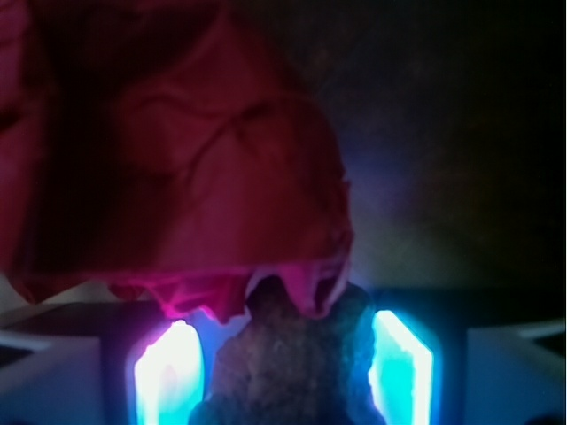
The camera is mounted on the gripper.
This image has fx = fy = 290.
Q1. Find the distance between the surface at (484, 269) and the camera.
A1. Its depth is about 79 millimetres.

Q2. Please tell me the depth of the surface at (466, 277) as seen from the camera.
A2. It's roughly 78 millimetres from the lens.

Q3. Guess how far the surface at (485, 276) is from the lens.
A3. Its depth is about 79 millimetres.

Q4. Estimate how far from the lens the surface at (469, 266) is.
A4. Somewhere near 78 millimetres.

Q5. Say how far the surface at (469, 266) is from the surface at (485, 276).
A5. It's about 7 millimetres.

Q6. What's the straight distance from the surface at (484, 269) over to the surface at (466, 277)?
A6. 6 millimetres or so.

